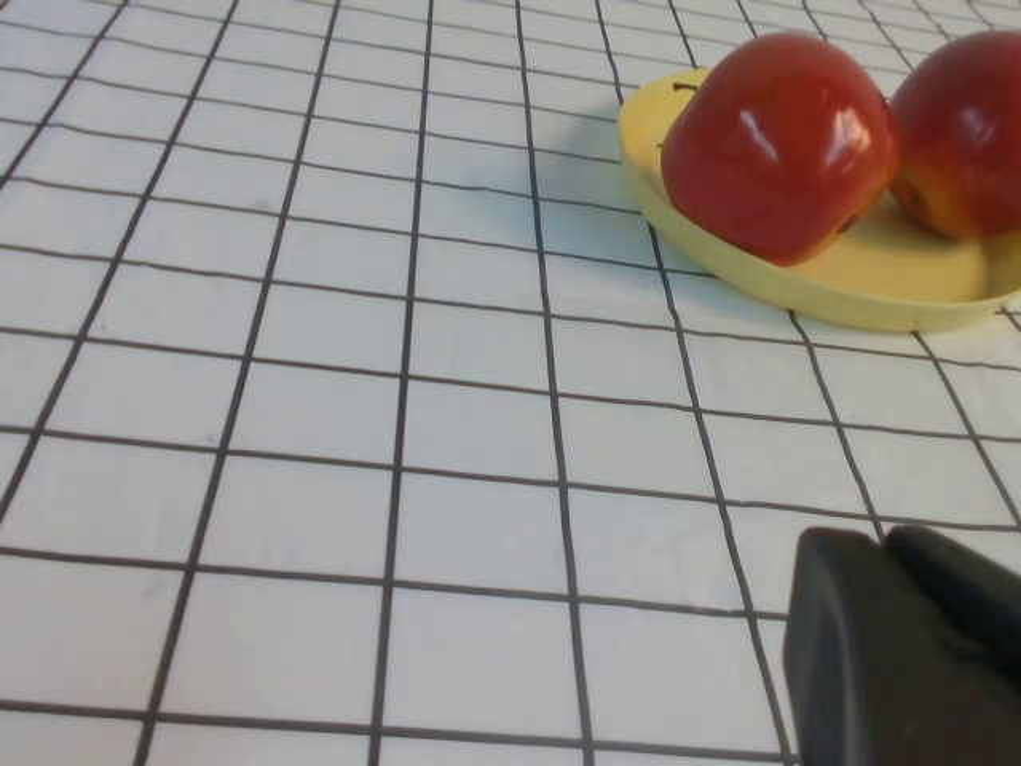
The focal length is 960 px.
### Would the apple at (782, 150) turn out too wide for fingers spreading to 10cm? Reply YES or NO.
NO

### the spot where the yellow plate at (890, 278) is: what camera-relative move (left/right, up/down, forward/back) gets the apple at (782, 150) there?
6.0cm right, 3.6cm down and 5.9cm forward

